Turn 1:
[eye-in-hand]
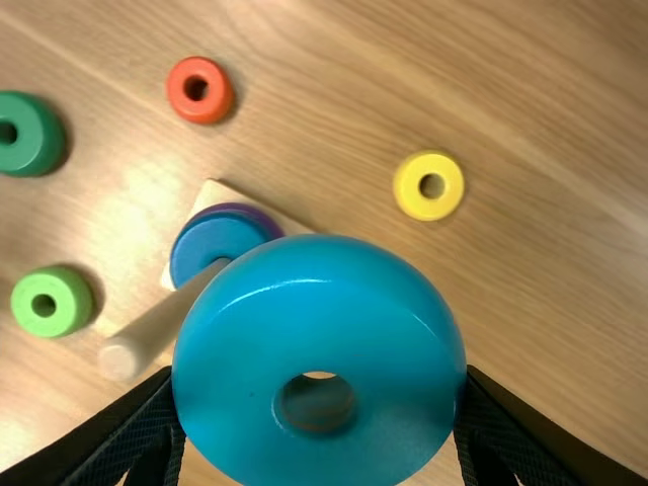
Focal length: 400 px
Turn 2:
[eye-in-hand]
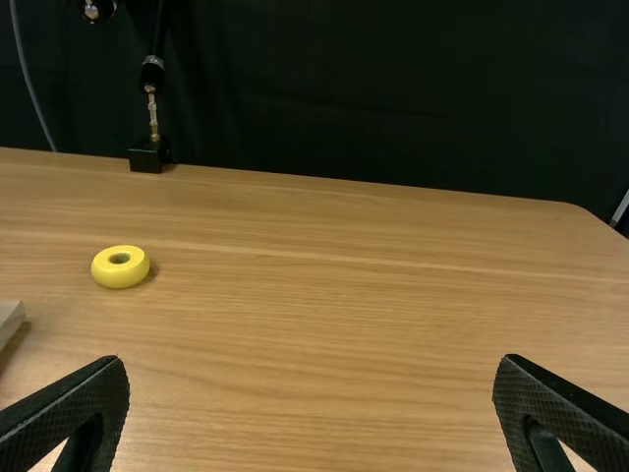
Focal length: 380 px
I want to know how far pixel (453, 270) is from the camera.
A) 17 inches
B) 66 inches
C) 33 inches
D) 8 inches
A) 17 inches
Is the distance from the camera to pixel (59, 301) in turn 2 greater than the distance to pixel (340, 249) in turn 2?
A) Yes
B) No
B) No
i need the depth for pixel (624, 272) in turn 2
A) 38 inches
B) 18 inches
B) 18 inches
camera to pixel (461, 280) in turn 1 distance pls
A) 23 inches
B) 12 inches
B) 12 inches
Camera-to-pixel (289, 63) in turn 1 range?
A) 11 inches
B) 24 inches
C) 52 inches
A) 11 inches
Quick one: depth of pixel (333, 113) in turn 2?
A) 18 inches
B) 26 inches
B) 26 inches
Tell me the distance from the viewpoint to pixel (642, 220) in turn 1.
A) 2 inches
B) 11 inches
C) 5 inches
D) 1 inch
B) 11 inches
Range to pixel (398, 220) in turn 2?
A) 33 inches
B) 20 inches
B) 20 inches
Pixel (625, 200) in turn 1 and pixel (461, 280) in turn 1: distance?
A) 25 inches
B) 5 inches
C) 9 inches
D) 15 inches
B) 5 inches
